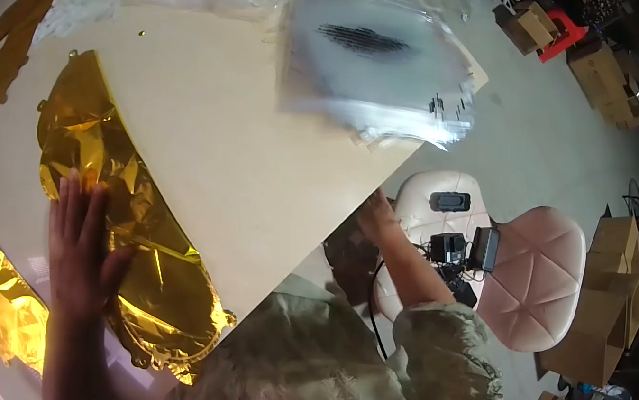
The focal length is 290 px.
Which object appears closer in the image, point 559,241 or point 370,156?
point 370,156

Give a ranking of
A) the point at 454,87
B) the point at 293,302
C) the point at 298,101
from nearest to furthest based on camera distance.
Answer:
the point at 298,101, the point at 454,87, the point at 293,302

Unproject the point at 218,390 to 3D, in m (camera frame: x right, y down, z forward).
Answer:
(-0.122, 0.215, 0.270)

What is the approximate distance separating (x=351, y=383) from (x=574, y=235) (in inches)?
29.61

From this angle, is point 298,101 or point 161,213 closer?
point 161,213

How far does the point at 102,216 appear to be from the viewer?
9.89 inches

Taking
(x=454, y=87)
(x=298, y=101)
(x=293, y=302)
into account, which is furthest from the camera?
(x=293, y=302)

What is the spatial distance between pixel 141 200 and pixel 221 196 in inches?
3.53

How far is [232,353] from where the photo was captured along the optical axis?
1.156 feet

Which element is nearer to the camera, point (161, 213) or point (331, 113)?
point (161, 213)

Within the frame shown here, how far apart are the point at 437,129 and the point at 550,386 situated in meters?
2.610

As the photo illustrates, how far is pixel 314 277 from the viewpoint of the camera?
54.2 cm

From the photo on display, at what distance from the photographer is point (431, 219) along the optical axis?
744 millimetres

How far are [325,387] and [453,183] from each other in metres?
0.666

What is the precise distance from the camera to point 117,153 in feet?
0.867

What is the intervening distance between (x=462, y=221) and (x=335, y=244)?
0.500 meters

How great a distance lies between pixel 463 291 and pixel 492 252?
0.148 metres

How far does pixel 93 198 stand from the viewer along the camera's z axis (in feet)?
0.813

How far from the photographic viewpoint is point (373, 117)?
13.02 inches

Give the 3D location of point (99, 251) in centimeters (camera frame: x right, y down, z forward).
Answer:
(-23.6, 4.6, 24.3)

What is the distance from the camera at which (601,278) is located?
146.3 centimetres

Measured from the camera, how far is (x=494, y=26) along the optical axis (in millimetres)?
1556

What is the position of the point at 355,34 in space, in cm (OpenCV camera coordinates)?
(4.4, -22.0, 34.1)
